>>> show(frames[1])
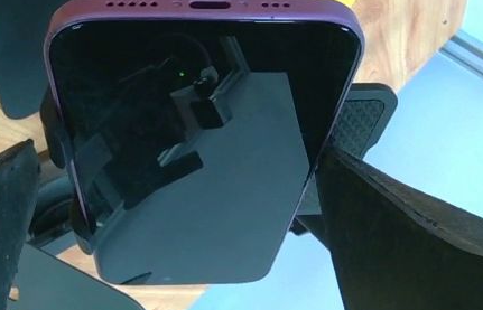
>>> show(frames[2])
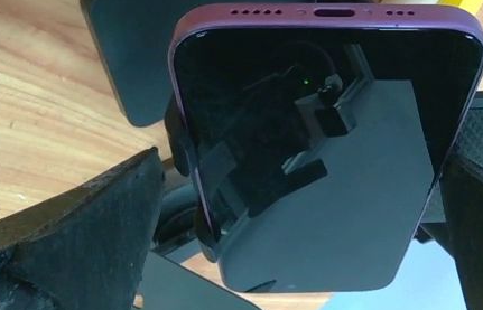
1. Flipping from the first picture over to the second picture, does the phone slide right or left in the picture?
Right.
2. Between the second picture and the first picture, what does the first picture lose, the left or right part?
Left.
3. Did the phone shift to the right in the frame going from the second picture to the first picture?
No.
